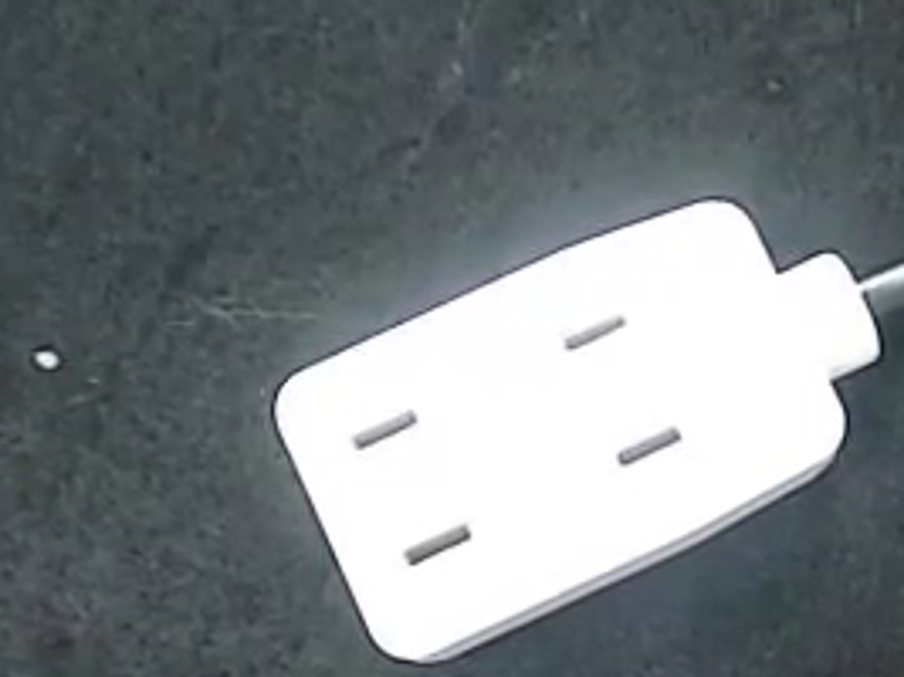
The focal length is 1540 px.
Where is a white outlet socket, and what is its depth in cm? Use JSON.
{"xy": [570, 428], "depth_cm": 14.3}
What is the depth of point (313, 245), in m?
0.163
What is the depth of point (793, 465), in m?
0.144
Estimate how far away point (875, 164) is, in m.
0.163
